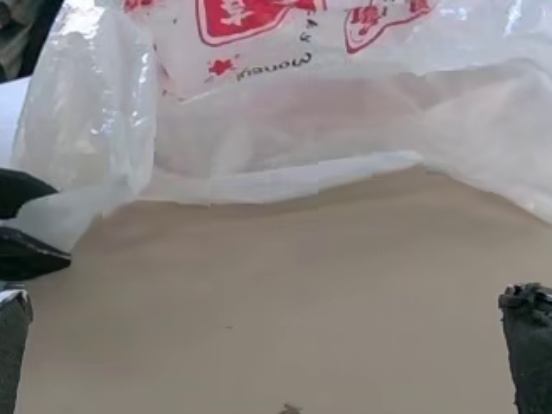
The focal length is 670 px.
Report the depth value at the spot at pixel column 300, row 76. From the viewpoint of this photo, the spot at pixel column 300, row 76 is 36.0cm away.
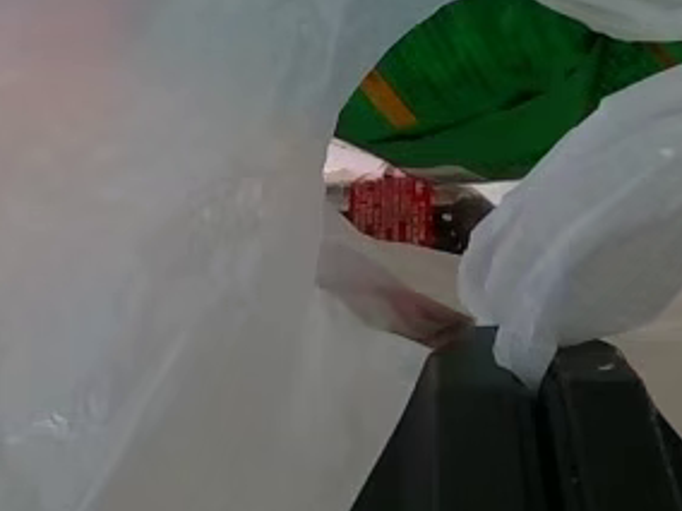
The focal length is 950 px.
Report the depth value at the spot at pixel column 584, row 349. From the viewpoint of this photo, the spot at pixel column 584, row 349 is 8.6cm away.
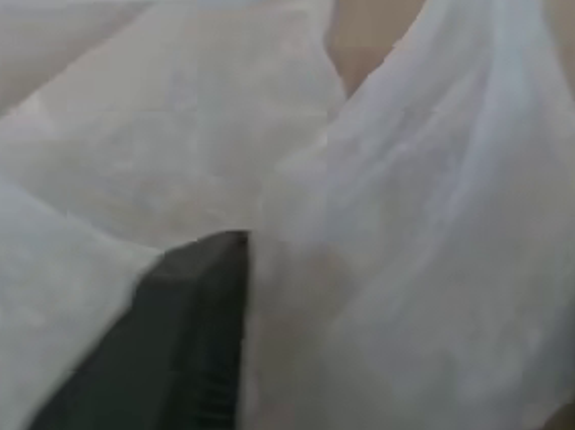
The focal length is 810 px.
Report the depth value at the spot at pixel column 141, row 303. From the viewpoint of this photo, the spot at pixel column 141, row 303 is 7.8cm away.
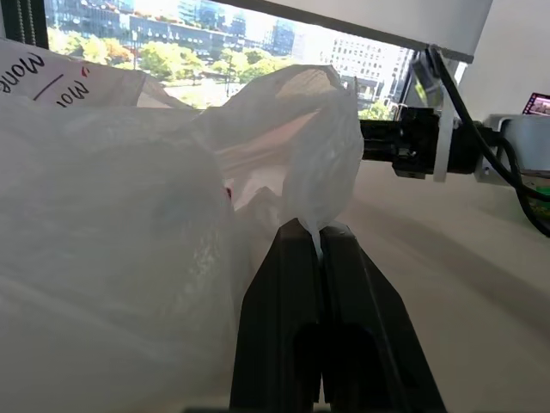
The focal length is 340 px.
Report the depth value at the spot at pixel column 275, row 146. From the viewpoint of this photo, the spot at pixel column 275, row 146 is 12.6cm away.
